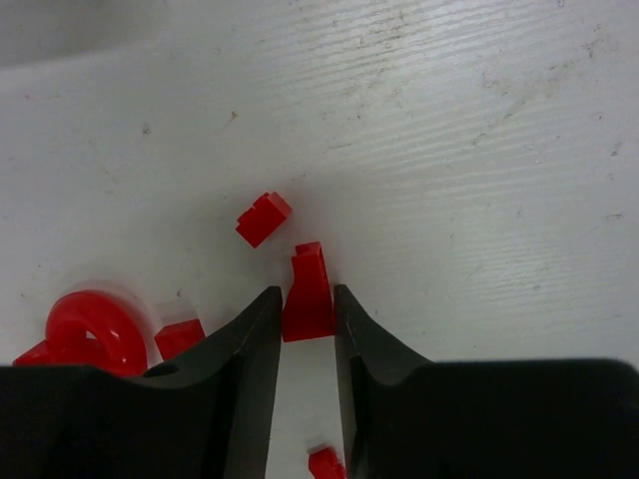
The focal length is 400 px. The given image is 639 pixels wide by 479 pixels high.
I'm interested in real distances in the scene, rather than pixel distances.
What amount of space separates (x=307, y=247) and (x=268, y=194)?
2.4 centimetres

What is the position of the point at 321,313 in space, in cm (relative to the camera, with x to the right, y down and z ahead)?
(0.0, 2.6, 14.4)

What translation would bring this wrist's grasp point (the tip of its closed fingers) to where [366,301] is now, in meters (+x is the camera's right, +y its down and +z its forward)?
(0.023, 0.004, 0.006)

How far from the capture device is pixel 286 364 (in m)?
0.165

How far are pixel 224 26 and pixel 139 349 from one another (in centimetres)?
12.2

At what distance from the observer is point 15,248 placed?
157mm

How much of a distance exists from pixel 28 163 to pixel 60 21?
52mm

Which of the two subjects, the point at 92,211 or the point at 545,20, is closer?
the point at 545,20

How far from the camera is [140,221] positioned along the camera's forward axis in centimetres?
15.1

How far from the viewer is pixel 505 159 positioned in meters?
0.139

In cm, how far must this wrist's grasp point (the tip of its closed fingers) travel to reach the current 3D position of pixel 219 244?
3.9

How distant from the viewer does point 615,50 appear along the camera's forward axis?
5.03 inches

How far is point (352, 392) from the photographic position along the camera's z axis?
0.068 meters

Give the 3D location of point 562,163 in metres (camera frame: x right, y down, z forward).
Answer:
(0.085, -0.028, 0.138)

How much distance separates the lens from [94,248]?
155 millimetres

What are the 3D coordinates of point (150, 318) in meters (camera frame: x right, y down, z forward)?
(-0.071, 0.032, 0.162)

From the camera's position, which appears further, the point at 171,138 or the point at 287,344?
the point at 287,344

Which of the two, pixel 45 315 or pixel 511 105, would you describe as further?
pixel 45 315

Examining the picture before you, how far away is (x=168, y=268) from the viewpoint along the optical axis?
0.156m

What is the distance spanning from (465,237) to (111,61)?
14.1 cm

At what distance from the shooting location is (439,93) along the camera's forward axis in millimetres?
134

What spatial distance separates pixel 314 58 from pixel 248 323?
0.090 meters

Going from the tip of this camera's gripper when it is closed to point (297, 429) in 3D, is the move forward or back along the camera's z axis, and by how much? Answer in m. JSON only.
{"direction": "forward", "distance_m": 0.024}

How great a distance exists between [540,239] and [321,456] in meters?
0.129

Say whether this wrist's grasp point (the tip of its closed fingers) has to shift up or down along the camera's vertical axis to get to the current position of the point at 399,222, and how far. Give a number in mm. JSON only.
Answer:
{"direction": "up", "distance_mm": 27}
